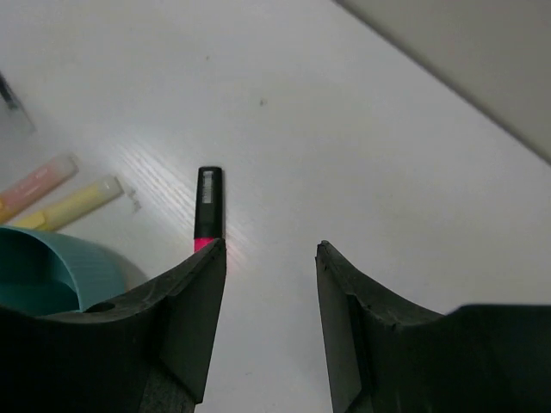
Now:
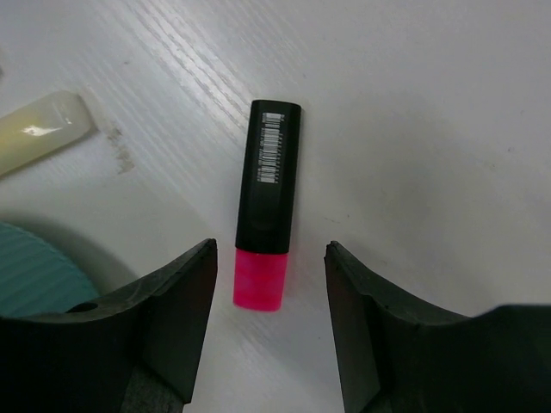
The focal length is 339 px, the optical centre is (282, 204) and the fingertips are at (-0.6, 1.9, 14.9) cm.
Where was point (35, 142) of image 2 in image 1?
[93, 198]
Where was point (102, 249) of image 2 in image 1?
[122, 256]
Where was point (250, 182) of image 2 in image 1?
[199, 204]
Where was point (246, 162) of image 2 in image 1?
[197, 195]
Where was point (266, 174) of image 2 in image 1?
[206, 199]
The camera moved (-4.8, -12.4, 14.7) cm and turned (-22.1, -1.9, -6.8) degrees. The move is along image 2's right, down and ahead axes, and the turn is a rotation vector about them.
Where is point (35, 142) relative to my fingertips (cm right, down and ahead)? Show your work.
Match in image 1: (93, 198)
Lens distortion: small
Without the rotation = (93, 198) rotated by (22.1, 1.9, 6.8) degrees = (100, 36)
Shift in y = 36 - 142 = -106 px
Pixels from centre = 36 - 204 = -168 px
Depth = (focal length * move down - pixels from centre * move ahead) / shift = (339 * (-12.4) - (-168) * 14.7) / (-106) = (-4203.6 - (-2469.6)) / (-106) = -1734 / (-106) = 16.4 cm
Right of the camera ≈ -12.2 cm
Down from the camera ≈ -3.0 cm
Offset = (right, down, depth) - fingertips = (-12.2, -3.0, 16.4) - (-0.6, 1.9, 14.9) = (-11.6, -4.9, 1.5) cm
Would the fingertips close on that exact spot? no
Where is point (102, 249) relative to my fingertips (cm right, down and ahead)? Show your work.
Match in image 1: (122, 256)
Lens distortion: small
Without the rotation = (122, 256) rotated by (22.1, 1.9, 6.8) degrees = (134, 105)
Shift in y = 105 - 249 = -144 px
Pixels from centre = 105 - 204 = -99 px
Depth = (focal length * move down - pixels from centre * move ahead) / shift = (339 * (-12.4) - (-99) * 14.7) / (-144) = (-4203.6 - (-1455.3)) / (-144) = -2748.3 / (-144) = 19.1 cm
Right of the camera = (x - centre x) * depth / focal length = (102 - 282) * 19.1 / 339 = -10.1 cm
Down from the camera = (y - centre y) * depth / focal length = (249 - 204) * 19.1 / 339 = 2.5 cm
Offset = (right, down, depth) - fingertips = (-10.1, 2.5, 19.1) - (-0.6, 1.9, 14.9) = (-9.5, 0.6, 4.2) cm
Would the fingertips close on that exact spot? no
